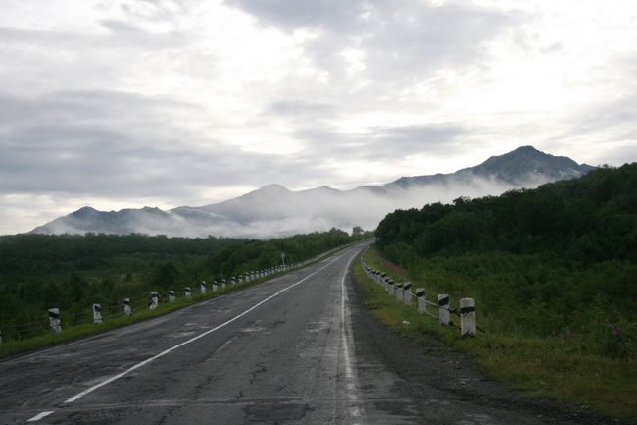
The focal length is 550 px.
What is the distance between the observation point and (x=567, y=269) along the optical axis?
148 feet

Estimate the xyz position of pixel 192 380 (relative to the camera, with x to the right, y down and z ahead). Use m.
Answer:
(-2.01, 2.67, 8.80)

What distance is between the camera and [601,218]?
58031mm

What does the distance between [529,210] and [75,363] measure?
58.5 metres

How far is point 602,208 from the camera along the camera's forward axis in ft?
207

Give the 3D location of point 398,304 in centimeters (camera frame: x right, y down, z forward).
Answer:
(308, 355, 2125)

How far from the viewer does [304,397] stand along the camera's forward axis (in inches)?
289

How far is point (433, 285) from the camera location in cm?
2986

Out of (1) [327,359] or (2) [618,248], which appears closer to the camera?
(1) [327,359]

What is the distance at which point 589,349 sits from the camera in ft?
31.3

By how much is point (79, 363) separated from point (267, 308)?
12087mm

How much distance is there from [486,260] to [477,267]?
4.18 meters

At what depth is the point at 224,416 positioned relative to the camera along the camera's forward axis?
646cm

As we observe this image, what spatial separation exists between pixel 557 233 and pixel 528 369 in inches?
2222

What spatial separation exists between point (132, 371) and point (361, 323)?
323 inches

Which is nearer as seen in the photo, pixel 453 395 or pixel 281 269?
pixel 453 395

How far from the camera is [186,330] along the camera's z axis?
1692cm

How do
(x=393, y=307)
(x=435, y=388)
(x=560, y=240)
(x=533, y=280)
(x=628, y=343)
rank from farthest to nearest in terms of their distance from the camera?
(x=560, y=240) → (x=533, y=280) → (x=393, y=307) → (x=628, y=343) → (x=435, y=388)

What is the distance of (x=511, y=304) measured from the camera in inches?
1065

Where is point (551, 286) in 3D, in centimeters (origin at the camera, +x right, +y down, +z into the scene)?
(1405, 444, 3328)

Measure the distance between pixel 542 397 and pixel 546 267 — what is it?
40774mm

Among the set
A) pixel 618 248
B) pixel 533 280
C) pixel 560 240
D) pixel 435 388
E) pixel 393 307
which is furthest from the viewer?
pixel 560 240
